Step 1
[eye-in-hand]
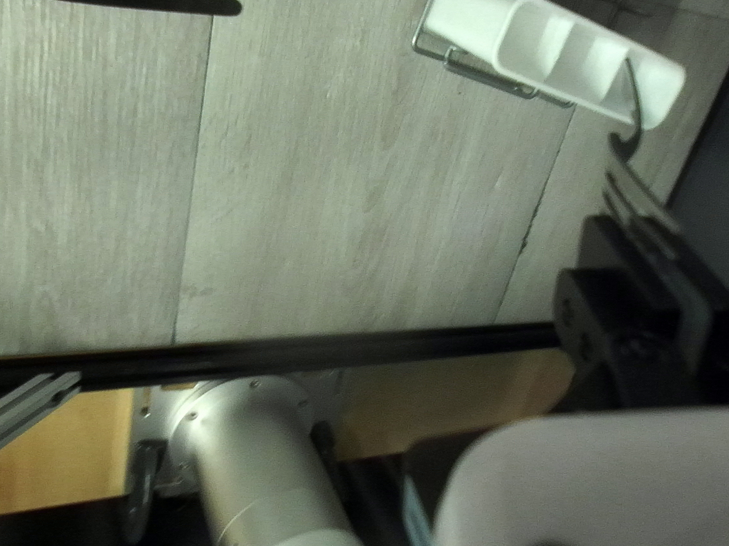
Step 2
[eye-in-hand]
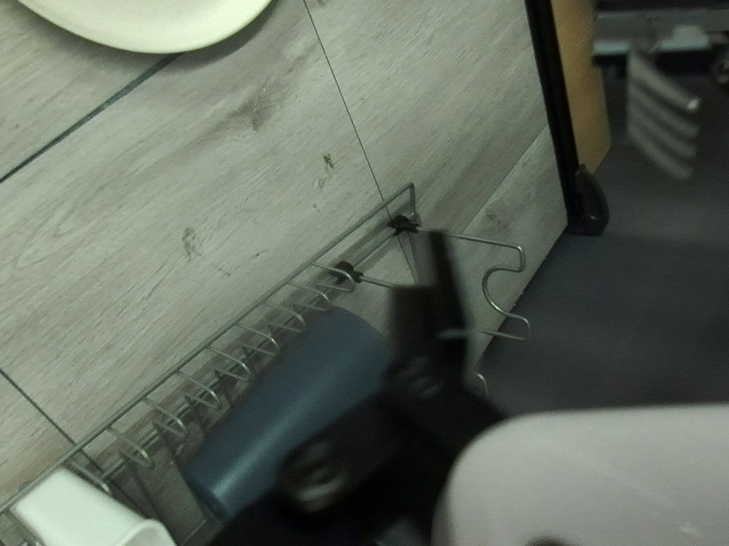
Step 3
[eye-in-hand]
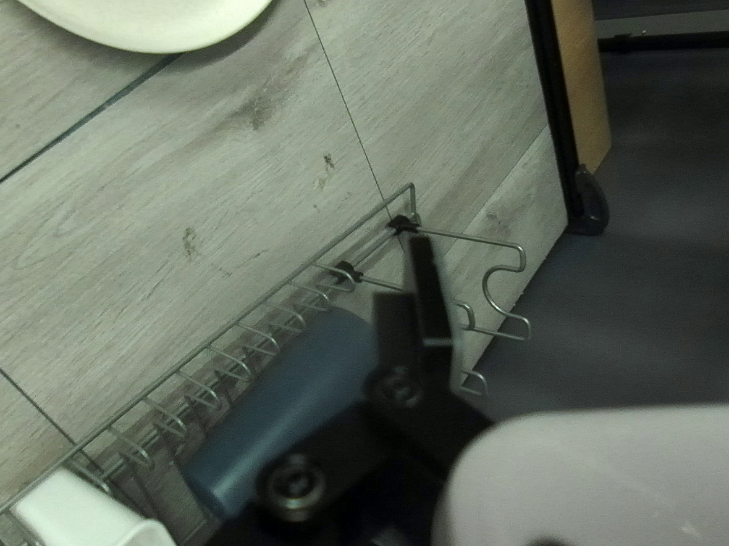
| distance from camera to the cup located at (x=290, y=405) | 441 mm |
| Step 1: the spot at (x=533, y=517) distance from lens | 72 mm |
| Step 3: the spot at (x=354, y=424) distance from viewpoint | 108 mm |
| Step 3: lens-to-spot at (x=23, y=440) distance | 371 mm |
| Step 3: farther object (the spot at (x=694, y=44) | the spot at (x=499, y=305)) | the spot at (x=694, y=44) |
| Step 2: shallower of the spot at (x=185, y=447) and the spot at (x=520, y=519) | the spot at (x=520, y=519) |
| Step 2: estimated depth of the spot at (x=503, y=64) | 687 mm |
